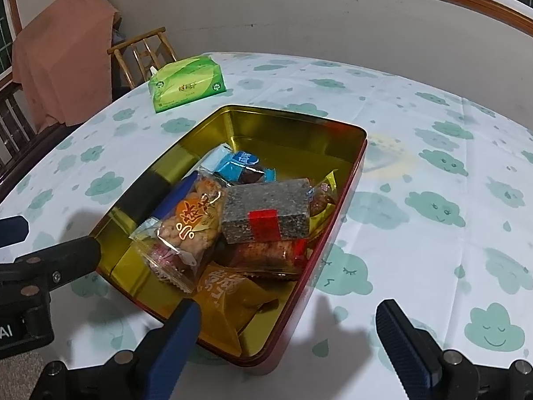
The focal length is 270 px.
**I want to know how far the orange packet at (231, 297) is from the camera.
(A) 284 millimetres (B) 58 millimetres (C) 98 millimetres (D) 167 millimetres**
D

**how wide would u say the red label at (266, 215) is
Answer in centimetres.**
1.8 centimetres

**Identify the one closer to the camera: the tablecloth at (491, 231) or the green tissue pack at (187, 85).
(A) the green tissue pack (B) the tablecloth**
B

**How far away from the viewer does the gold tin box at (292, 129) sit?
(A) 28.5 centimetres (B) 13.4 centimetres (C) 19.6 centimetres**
A

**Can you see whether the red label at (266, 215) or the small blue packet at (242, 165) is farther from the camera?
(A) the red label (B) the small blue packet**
B

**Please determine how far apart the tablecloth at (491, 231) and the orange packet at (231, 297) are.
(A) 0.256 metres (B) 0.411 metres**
A

